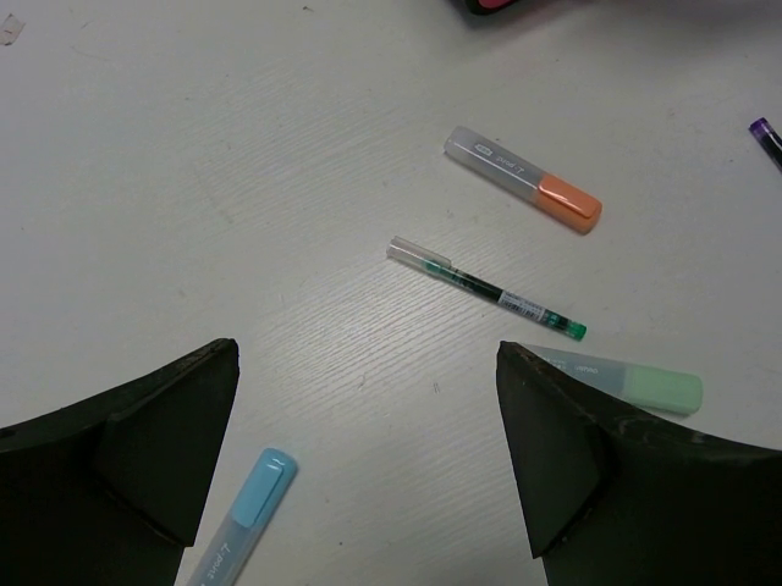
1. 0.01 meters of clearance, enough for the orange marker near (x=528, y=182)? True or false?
False.
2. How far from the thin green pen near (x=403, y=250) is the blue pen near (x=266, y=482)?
0.175 meters.
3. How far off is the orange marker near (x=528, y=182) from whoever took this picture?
0.331 meters.
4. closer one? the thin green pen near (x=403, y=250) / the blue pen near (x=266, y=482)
The blue pen.
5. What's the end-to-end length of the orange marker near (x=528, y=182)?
0.118 meters.
